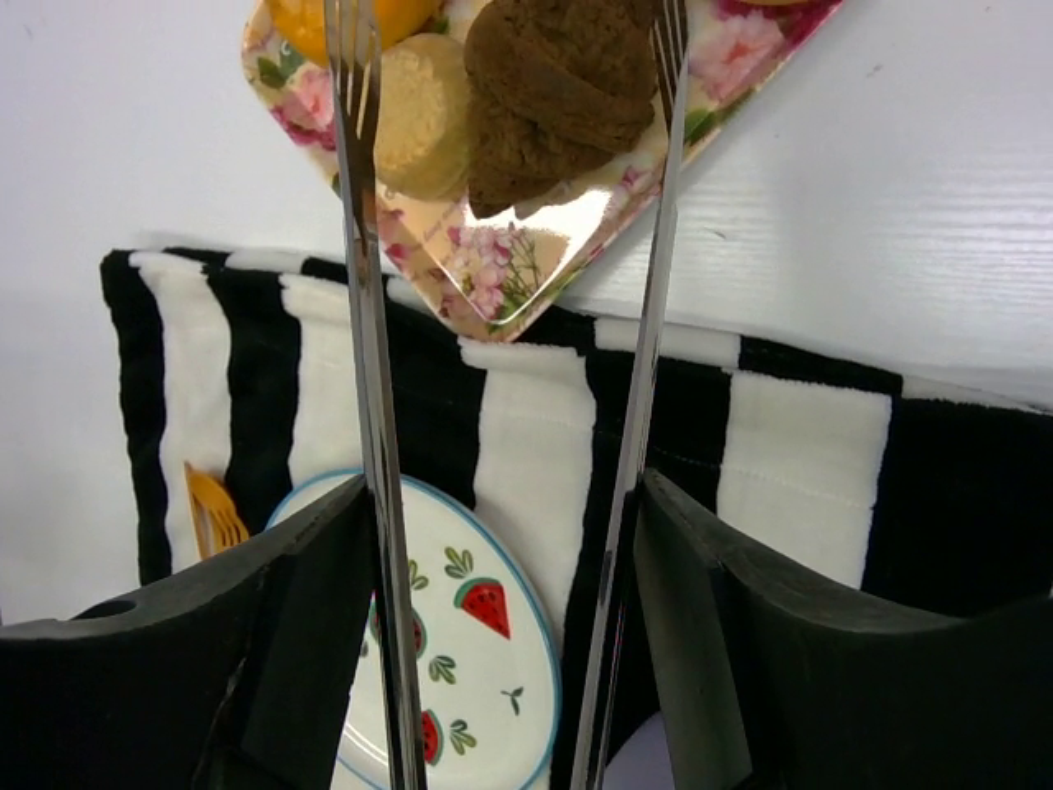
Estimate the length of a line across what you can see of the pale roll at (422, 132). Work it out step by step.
True span ≈ 6.3 cm
Endpoints: (422, 33), (422, 199)
Span in pixels = 199 - 33 = 166 px
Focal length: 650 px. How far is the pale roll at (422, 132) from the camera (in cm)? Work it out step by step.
Distance from the camera = focal length * true span / span in pixels = 650 * 6.3 / 166 = 24.7 cm
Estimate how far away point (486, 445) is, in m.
0.316
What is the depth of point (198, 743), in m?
0.066
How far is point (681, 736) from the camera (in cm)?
10.2
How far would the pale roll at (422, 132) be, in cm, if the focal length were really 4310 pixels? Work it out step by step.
Distance from the camera = focal length * true span / span in pixels = 4310 * 6.3 / 166 = 163.6 cm
